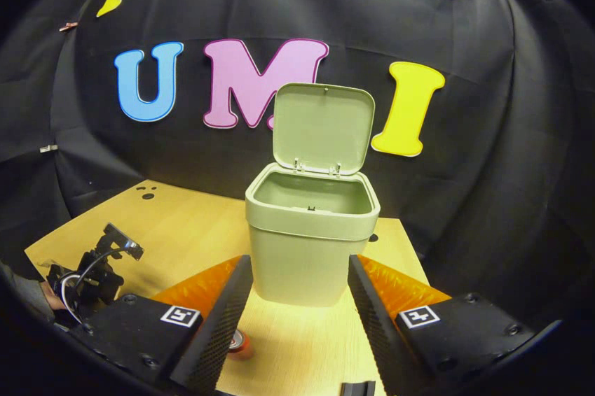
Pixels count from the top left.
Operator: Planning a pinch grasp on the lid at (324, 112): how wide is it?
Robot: It measures about 195 mm.
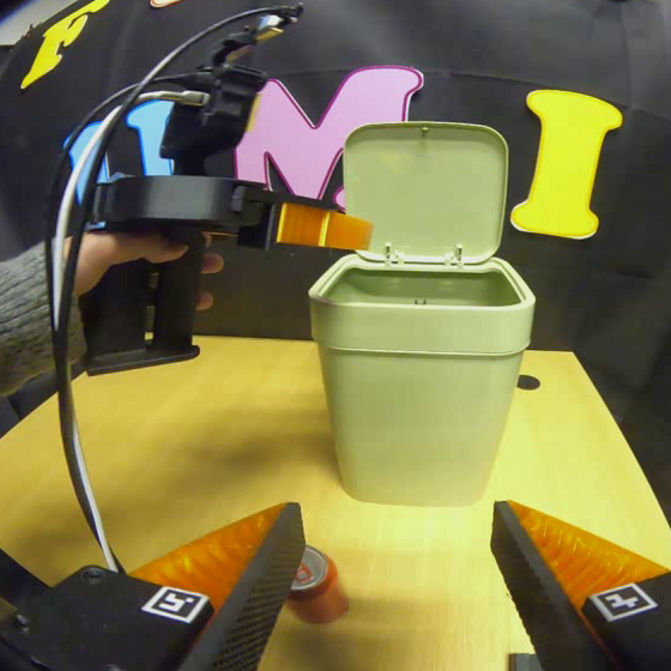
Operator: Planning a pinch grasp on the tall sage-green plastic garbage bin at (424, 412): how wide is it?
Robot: It measures about 182 mm.
